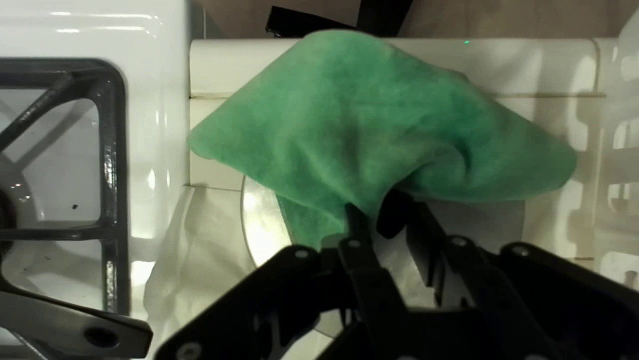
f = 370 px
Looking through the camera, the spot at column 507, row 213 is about 24 centimetres away.
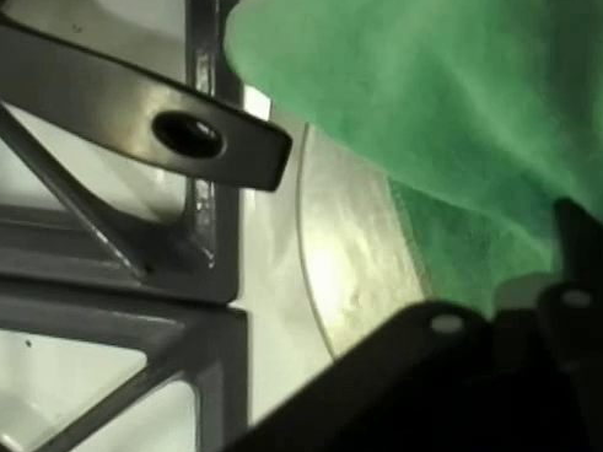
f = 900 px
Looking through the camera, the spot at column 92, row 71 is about 23 centimetres away.
